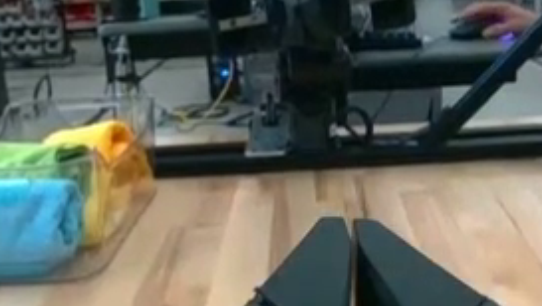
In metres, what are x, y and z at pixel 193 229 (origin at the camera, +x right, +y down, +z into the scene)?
(-0.070, 0.069, 0.591)

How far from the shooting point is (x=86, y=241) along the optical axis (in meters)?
0.554

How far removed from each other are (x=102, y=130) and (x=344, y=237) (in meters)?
0.566

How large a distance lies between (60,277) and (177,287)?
4.07 inches

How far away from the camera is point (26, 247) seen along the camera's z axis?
52.6 cm

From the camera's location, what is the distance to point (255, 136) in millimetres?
753

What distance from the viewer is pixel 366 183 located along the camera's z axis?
655 mm

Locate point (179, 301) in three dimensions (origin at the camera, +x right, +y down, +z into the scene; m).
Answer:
(-0.067, 0.109, 0.482)

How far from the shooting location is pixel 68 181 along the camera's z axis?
0.543 m

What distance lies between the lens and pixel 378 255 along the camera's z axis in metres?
0.090

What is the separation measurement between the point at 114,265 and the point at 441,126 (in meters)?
0.394

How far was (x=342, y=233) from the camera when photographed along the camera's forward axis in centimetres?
10.0

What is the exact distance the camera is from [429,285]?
79mm

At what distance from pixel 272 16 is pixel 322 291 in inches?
24.90

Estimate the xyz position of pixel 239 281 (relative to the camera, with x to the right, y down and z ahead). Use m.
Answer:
(-0.024, 0.099, 0.503)

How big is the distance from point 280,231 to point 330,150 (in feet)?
0.583

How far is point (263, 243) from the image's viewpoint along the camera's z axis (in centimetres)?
55.5
